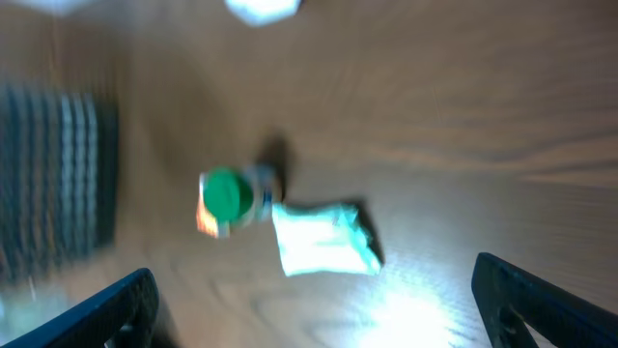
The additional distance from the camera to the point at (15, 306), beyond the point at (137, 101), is 25.5 centimeters.
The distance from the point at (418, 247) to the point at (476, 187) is 8.5 centimeters.
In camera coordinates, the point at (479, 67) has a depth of 29.5 centimeters.
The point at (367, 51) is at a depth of 35.6 centimeters.
